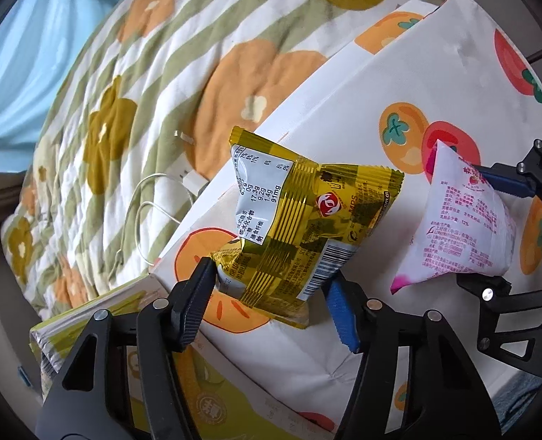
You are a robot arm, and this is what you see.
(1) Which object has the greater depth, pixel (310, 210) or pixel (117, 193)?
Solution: pixel (117, 193)
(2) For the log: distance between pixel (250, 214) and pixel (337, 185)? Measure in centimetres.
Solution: about 3.4 centimetres
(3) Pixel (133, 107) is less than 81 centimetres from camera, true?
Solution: yes
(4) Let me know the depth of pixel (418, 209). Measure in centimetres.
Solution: about 11.5 centimetres
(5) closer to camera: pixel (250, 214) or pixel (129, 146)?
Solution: pixel (250, 214)
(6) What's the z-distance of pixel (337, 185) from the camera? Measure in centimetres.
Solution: about 7.5 centimetres
